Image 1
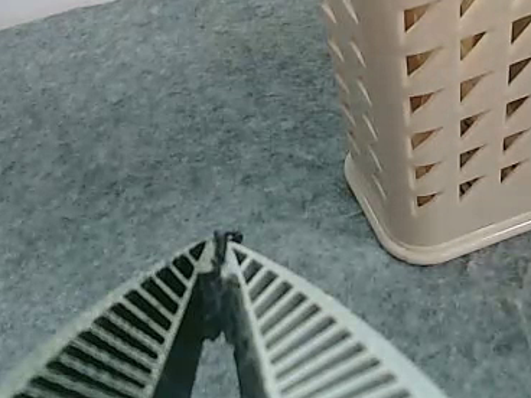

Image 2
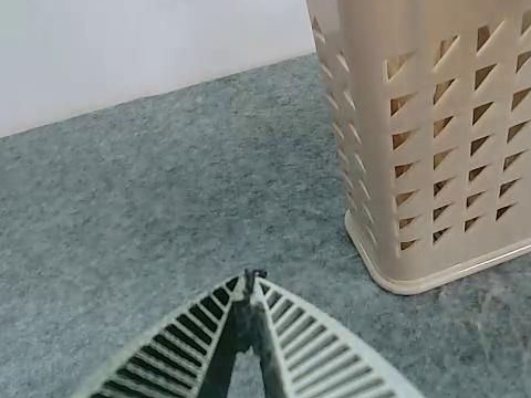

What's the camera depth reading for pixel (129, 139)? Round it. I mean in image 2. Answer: About 17 in.
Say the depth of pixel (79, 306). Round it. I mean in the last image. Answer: It's roughly 12 in from the lens.
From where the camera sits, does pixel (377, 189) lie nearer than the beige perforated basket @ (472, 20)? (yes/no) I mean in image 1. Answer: no
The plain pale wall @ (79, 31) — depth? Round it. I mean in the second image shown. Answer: About 17 in.
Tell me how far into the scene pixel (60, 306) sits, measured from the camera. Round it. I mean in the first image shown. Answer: It's 11 in away.
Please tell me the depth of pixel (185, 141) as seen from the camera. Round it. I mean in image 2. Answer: The depth is 16 in.
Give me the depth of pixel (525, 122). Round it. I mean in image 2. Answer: About 8 in from the camera.
